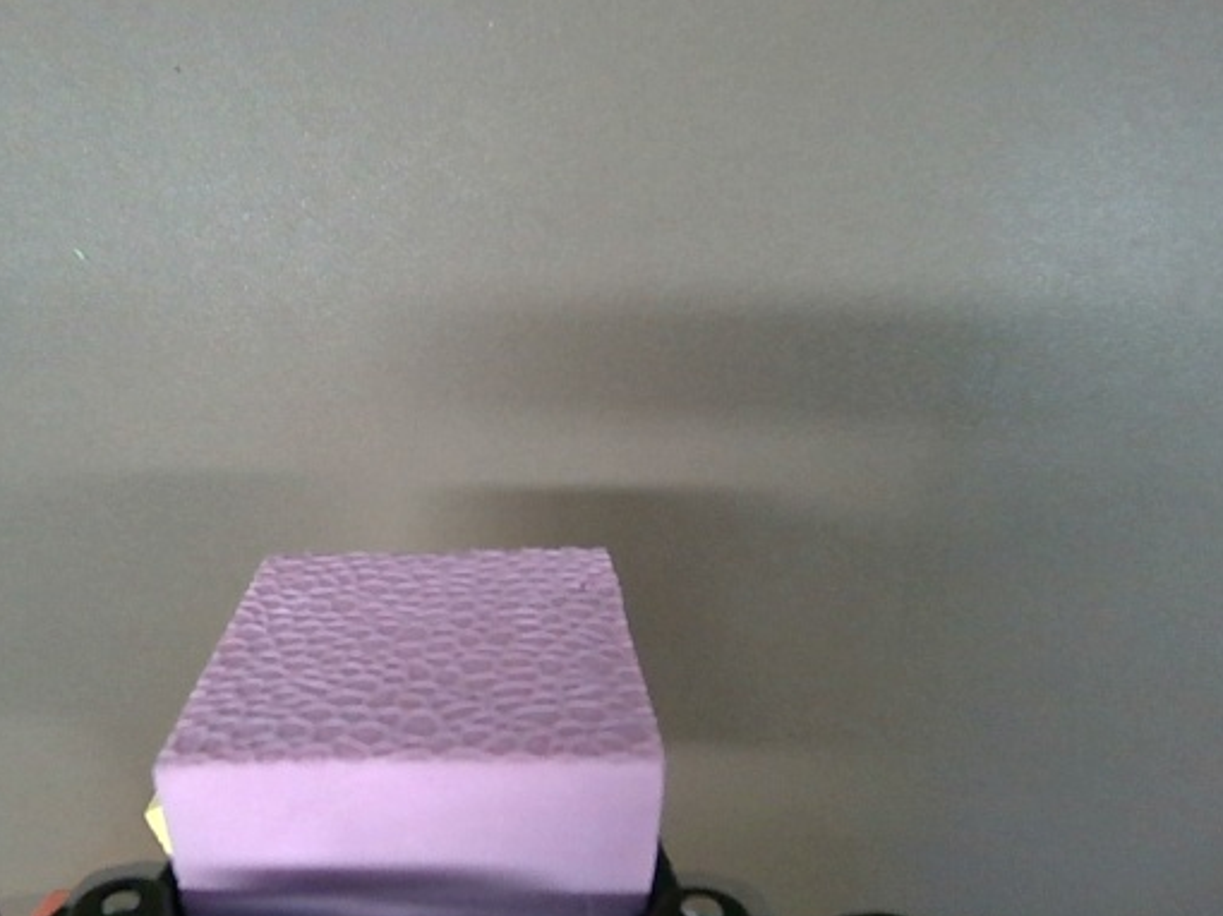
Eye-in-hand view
**Question:** 0.97 inches wide hole, the pale purple block pass or not
(yes/no)
**Answer:** No.

